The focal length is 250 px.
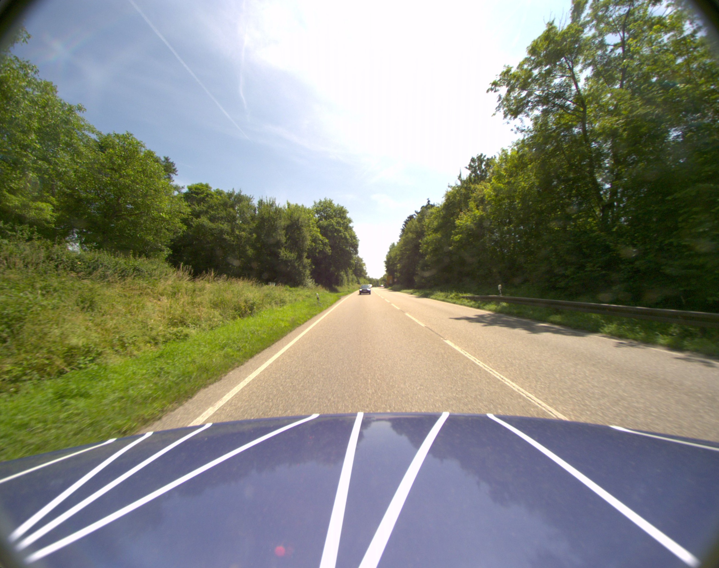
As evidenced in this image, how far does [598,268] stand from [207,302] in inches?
664

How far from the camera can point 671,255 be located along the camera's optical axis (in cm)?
838

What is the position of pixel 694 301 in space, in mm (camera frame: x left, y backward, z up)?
(-10295, -7792, -441)

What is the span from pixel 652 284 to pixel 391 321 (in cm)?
1018

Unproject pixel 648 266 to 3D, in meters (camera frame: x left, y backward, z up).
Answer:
(-11.37, -9.98, 0.78)

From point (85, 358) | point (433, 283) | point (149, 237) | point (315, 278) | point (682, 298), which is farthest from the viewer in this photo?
point (315, 278)

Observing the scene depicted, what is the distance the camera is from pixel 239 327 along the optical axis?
968 centimetres

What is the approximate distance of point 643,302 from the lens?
9.22 meters

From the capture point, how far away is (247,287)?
1462 centimetres

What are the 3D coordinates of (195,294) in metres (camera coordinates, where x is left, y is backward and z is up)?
(7.81, -11.94, -0.38)

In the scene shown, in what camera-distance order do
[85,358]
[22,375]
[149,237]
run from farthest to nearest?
1. [149,237]
2. [85,358]
3. [22,375]

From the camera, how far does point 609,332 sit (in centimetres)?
699

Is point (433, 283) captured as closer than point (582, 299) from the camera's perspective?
No

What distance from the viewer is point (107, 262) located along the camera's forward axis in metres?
14.7

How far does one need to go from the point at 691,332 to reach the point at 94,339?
43.4 feet

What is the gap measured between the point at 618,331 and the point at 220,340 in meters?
11.0

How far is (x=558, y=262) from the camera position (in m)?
12.9

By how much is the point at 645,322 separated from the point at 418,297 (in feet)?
68.7

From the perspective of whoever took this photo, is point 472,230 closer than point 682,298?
No

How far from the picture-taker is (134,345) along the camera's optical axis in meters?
6.30

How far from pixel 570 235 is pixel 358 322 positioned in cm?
1136

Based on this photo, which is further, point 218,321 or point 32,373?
point 218,321

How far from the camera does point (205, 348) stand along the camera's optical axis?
21.2ft
